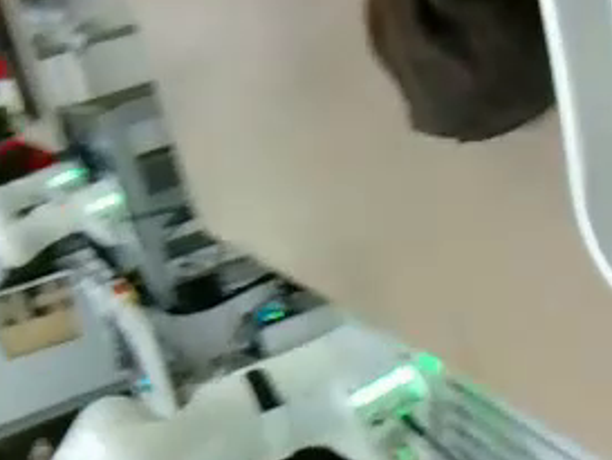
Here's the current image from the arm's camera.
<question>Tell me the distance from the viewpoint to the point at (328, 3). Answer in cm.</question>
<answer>53.6 cm</answer>
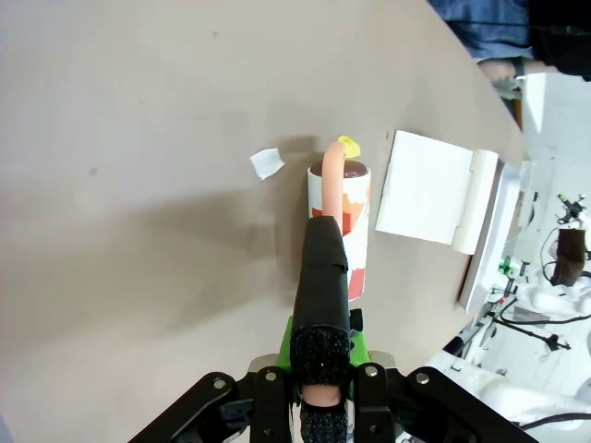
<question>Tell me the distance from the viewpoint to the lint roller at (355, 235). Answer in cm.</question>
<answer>22.5 cm</answer>
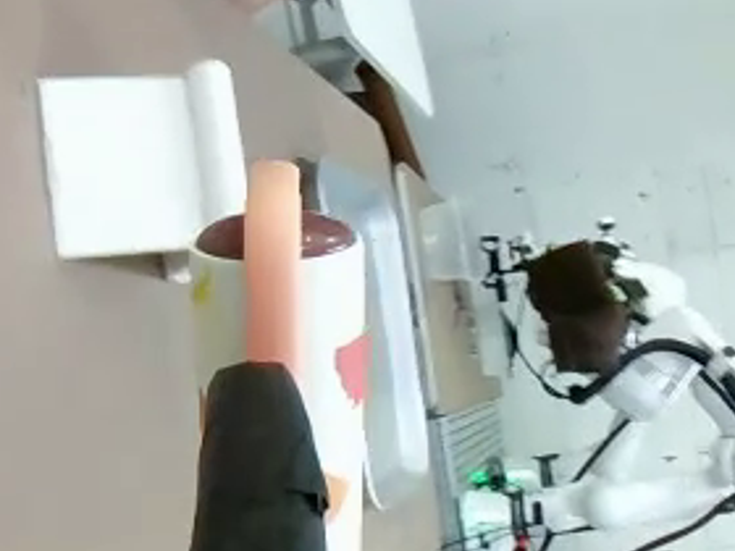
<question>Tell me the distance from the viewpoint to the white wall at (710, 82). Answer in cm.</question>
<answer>386.0 cm</answer>
